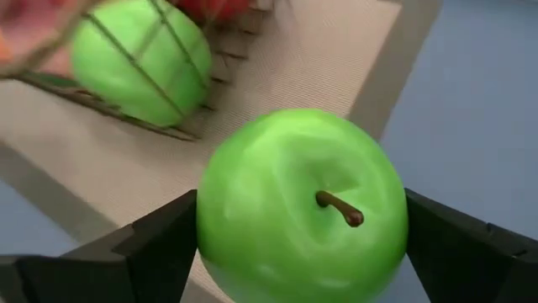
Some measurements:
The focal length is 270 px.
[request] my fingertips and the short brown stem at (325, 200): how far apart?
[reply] 33 millimeters.
